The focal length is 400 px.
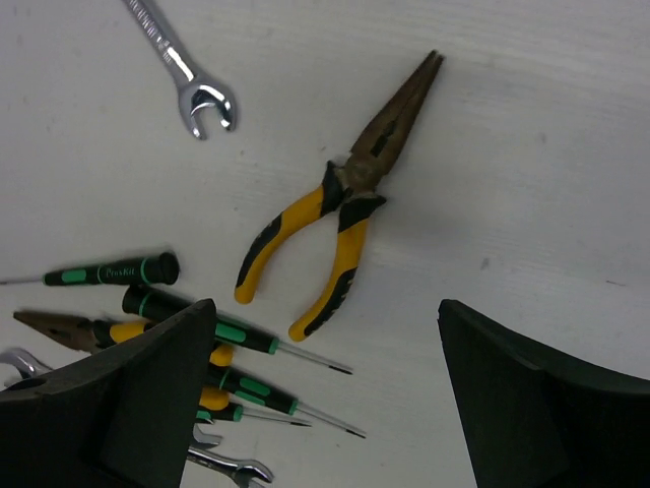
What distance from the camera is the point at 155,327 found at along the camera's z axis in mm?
115

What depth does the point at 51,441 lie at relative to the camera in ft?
0.203

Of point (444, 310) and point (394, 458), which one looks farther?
point (394, 458)

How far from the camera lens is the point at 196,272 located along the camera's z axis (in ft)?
0.792

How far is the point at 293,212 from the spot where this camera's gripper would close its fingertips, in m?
0.070

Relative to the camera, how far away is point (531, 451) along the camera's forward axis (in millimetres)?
81

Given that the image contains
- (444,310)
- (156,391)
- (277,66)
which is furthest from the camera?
(277,66)

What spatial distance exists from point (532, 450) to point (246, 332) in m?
0.184

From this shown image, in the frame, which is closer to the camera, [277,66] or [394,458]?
[277,66]

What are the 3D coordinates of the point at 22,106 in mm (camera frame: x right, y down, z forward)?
(-174, -80, 224)

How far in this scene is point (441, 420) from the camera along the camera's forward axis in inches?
9.64

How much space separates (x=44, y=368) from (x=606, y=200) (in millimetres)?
379

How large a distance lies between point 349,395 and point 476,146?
16.5 cm

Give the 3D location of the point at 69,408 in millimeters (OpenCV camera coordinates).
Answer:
(-44, 27, 66)

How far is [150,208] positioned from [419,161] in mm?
154

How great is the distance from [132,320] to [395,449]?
194 millimetres

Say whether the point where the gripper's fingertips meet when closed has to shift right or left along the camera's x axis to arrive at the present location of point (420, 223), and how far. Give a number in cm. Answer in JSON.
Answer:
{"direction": "right", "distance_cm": 4.8}

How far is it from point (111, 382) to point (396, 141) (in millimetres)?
150

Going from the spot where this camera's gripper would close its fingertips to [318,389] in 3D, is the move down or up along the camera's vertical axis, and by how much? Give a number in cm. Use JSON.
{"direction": "down", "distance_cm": 6.8}

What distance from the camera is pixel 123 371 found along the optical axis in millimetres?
84

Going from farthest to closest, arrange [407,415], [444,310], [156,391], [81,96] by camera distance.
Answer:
[407,415] > [81,96] > [444,310] > [156,391]

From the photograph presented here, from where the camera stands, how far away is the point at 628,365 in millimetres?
209

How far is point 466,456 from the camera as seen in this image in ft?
0.825

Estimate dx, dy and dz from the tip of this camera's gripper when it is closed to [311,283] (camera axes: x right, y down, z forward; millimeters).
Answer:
(-9, -3, 80)

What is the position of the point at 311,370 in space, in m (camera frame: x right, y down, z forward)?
(-0.012, 0.078, 0.251)

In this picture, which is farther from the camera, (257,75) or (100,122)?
(100,122)

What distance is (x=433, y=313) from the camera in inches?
8.68
